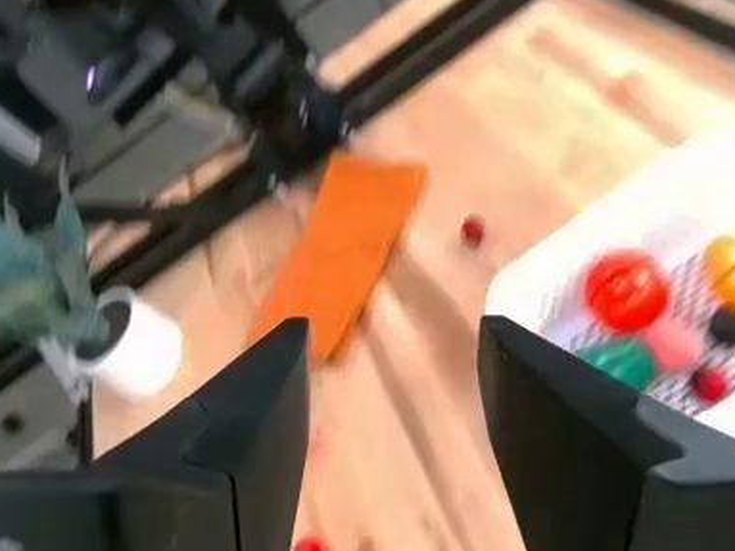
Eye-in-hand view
what is distance between the red berry at column 709, row 381 and the red ball at column 624, row 283
7.7 cm
how wide would u say the red ball at column 624, row 283 is
5.3 cm
Find the depth of the red ball at column 624, row 283.
41.4 cm
What's the depth of the red berry at column 709, row 381 in this frame?
38.0 cm
